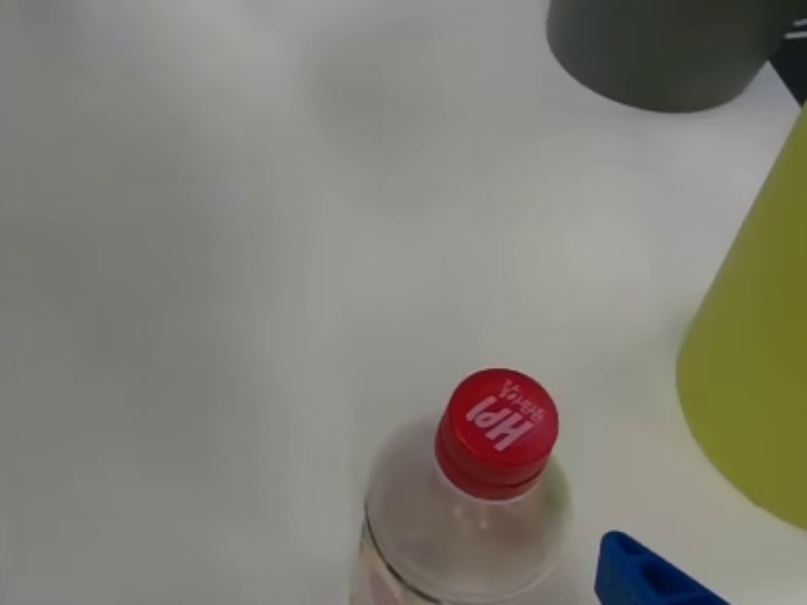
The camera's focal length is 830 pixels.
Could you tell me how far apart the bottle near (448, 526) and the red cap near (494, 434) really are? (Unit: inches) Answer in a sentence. Between the bottle near (448, 526) and the red cap near (494, 434), the distance is 1.7 inches.
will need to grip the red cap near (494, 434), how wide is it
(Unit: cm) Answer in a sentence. The breadth of the red cap near (494, 434) is about 2.9 centimeters.
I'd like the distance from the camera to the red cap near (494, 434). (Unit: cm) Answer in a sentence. Seen from the camera, the red cap near (494, 434) lies at a depth of 21.7 centimeters.
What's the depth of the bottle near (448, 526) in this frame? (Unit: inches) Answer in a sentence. The z-distance from the camera to the bottle near (448, 526) is 9.6 inches.
